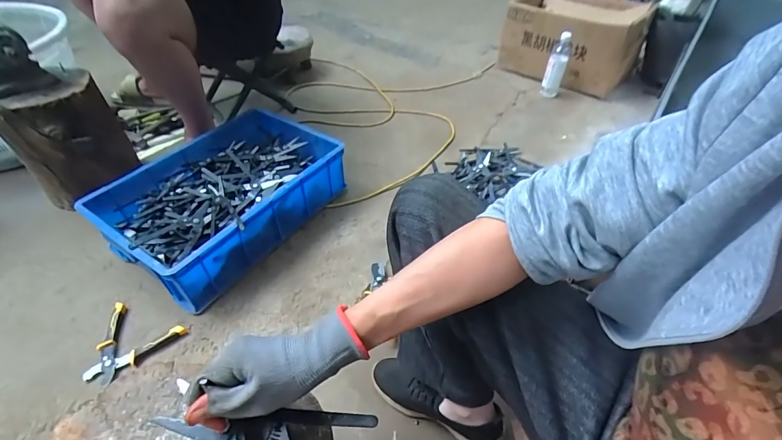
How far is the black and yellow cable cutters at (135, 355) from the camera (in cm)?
74.8
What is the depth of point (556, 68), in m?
1.359
